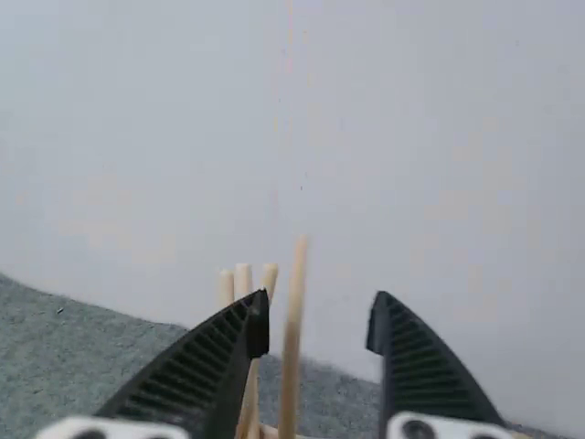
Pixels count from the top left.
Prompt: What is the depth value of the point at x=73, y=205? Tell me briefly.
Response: The point at x=73, y=205 sits 47.1 cm from the camera.

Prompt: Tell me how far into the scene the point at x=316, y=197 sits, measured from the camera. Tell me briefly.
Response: From the viewpoint of this photo, the point at x=316, y=197 is 36.0 cm away.

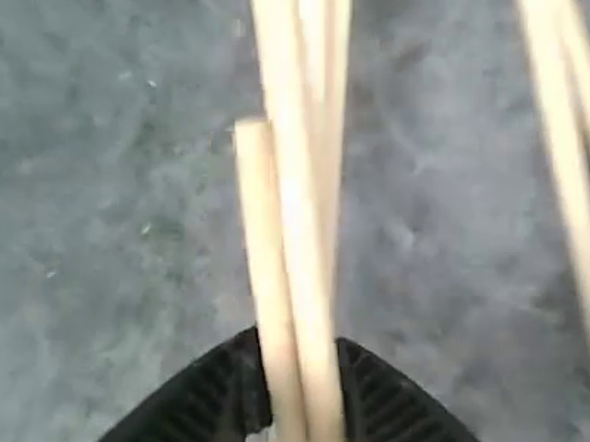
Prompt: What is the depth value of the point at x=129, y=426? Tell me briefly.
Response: The point at x=129, y=426 sits 10.3 cm from the camera.

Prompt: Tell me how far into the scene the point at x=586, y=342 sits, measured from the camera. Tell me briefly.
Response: From the viewpoint of this photo, the point at x=586, y=342 is 16.3 cm away.

